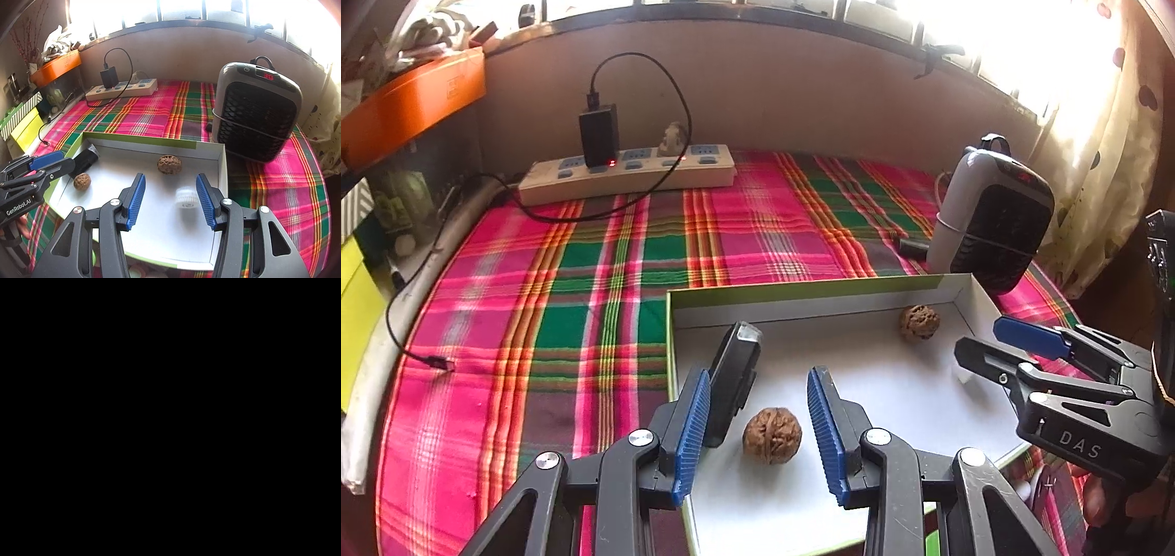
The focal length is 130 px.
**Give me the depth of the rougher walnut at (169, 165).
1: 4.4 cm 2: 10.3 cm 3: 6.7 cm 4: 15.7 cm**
4: 15.7 cm

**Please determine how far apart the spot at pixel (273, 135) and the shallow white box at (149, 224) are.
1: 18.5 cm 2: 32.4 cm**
1: 18.5 cm

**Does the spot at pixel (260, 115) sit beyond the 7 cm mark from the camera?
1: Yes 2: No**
1: Yes

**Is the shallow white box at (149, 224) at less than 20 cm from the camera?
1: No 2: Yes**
2: Yes

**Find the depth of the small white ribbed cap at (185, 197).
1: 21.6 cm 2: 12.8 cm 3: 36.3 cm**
2: 12.8 cm

